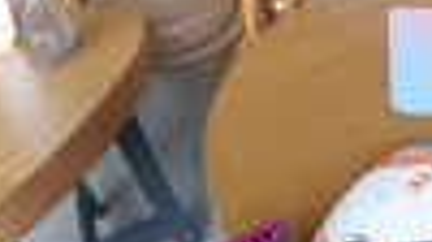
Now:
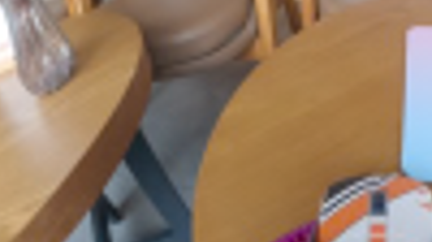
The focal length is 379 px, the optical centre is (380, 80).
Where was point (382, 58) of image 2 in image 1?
[368, 30]
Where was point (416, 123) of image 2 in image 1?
[401, 74]
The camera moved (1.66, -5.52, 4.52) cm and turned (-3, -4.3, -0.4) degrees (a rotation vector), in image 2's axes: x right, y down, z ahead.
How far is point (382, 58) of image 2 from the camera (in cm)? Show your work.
In image 1: (368, 30)
Lens distortion: small
Corrected for the turn = (368, 30) rotated by (3, 4.3, 0.4) degrees = (397, 10)
Disparity in y = 10 - 58 = -48 px
Pixels from centre = 10 - 80 = -70 px
Depth = (focal length * move down - pixels from centre * move ahead) / disparity = (379 * (-5.52) - (-70) * 4.52) / (-48) = (-2092.08 - (-316.4)) / (-48) = -1775.68 / (-48) = 37.0 cm
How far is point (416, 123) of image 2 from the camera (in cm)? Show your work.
In image 1: (401, 74)
Lens distortion: small
Corrected for the turn = (401, 74) rotated by (3, 4.3, 0.4) degrees = (430, 54)
Disparity in y = 54 - 123 = -69 px
Pixels from centre = 54 - 80 = -26 px
Depth = (focal length * move down - pixels from centre * move ahead) / disparity = (379 * (-5.52) - (-26) * 4.52) / (-69) = (-2092.08 - (-117.52)) / (-69) = -1974.56 / (-69) = 28.6 cm
